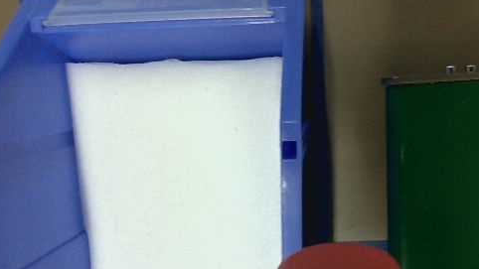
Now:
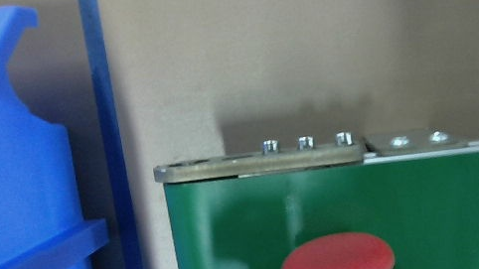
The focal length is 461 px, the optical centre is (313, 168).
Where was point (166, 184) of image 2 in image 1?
[392, 85]
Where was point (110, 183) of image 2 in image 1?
[314, 97]
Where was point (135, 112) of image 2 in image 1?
[337, 52]
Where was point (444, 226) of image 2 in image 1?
out of view
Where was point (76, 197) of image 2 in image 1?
hidden
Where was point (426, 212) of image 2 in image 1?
out of view
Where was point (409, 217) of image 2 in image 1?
out of view
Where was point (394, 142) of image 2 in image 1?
out of view
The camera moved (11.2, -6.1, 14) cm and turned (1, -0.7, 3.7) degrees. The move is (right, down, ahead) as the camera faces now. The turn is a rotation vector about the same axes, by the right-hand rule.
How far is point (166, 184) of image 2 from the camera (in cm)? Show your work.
In image 1: (392, 85)
Lens distortion: small
Corrected for the turn = (392, 85) rotated by (-1, 0.7, -3.7) degrees = (392, 88)
Disparity in x = 392 − 166 = 226 px
Pixels from centre = 392 − 313 = 79 px
Depth = (focal length × move right − pixels from centre × move ahead) ÷ disparity = (461 × 11.2 − 79 × 14) ÷ 226 = (5163.2 − 1106) ÷ 226 = 4057.2 ÷ 226 = 18.0 cm
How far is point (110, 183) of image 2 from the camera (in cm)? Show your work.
In image 1: (314, 97)
Lens distortion: small
Corrected for the turn = (314, 97) rotated by (-1, 0.7, -3.7) degrees = (315, 105)
Disparity in x = 315 − 110 = 205 px
Pixels from centre = 315 − 313 = 2 px
Depth = (focal length × move right − pixels from centre × move ahead) ÷ disparity = (461 × 11.2 − 2 × 14) ÷ 205 = (5163.2 − 28) ÷ 205 = 5135.2 ÷ 205 = 25.0 cm
